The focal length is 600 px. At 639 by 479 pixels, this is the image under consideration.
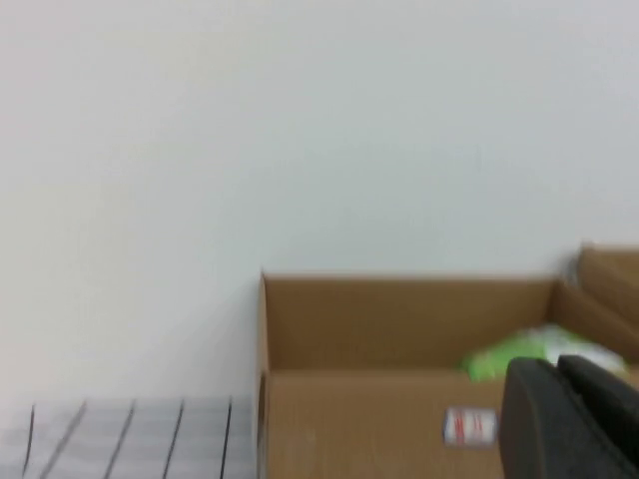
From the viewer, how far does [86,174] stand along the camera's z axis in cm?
56.1

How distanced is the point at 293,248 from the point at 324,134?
4.64 inches

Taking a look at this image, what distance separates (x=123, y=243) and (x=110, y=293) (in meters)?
0.05

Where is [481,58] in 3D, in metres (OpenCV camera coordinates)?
(0.152, -0.174, 0.558)

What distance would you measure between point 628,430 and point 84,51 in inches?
21.37

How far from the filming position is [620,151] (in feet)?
1.96

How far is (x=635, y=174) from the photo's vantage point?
0.61m

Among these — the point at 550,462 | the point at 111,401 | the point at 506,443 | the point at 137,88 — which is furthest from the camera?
the point at 111,401

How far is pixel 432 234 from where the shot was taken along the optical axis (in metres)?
0.61

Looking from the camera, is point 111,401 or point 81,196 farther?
point 111,401

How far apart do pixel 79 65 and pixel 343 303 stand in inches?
12.94

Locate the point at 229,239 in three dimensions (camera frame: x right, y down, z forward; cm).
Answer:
(-8.6, -0.7, 59.3)

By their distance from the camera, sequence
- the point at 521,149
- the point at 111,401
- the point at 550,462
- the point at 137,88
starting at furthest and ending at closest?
the point at 111,401 → the point at 521,149 → the point at 137,88 → the point at 550,462

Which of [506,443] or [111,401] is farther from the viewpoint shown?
[111,401]

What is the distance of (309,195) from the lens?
1.920 ft

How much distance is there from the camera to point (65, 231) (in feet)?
1.89

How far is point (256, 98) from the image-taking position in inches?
21.76

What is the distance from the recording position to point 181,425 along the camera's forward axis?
59.8 cm

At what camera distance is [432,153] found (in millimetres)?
583

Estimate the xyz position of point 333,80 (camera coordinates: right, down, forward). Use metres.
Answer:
(0.016, -0.153, 0.553)

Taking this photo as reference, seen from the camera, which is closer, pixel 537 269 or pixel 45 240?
pixel 45 240

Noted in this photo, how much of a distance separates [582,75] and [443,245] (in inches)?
8.08

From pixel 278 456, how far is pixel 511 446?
32.8 centimetres
